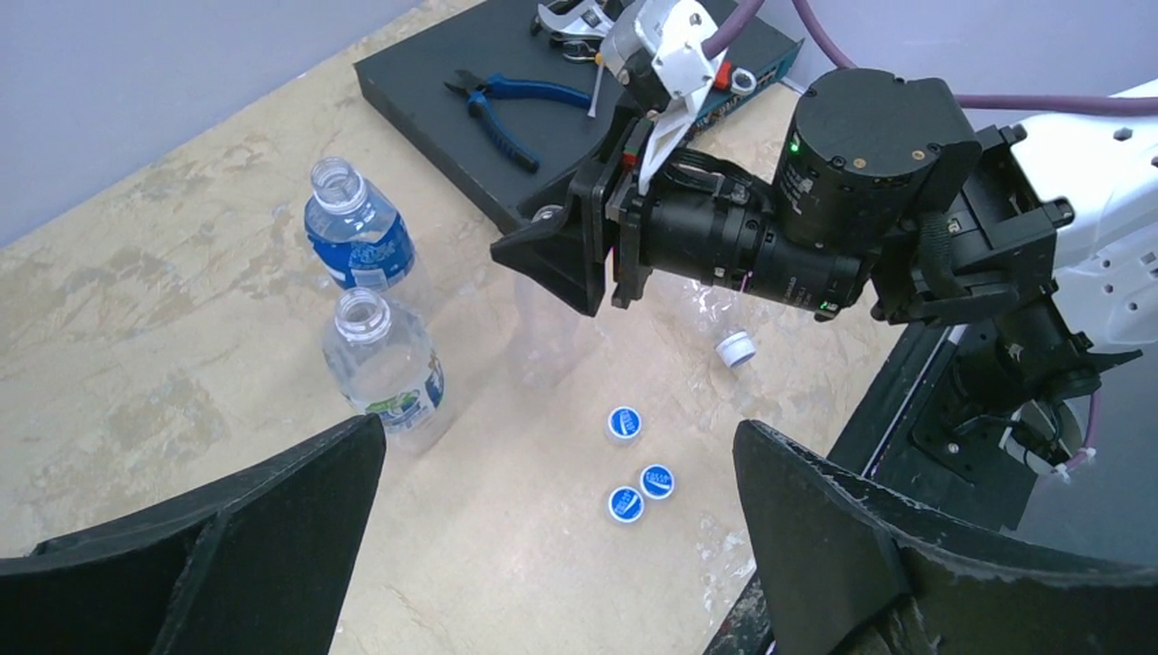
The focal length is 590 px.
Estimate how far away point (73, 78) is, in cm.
51.1
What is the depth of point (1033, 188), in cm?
27.1
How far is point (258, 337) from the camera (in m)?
0.53
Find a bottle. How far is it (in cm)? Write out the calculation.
Position in the image: (384, 365)
Endpoints: (341, 392), (432, 347)
Size in pixels = sqrt((432 - 341)^2 + (392 - 347)^2) = 102 px
True size: about 6.2 cm
Depth = focal length * true size / size in pixels = 590 * 6.2 / 102 = 35.9 cm
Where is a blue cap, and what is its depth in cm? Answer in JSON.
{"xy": [624, 501], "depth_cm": 48.4}
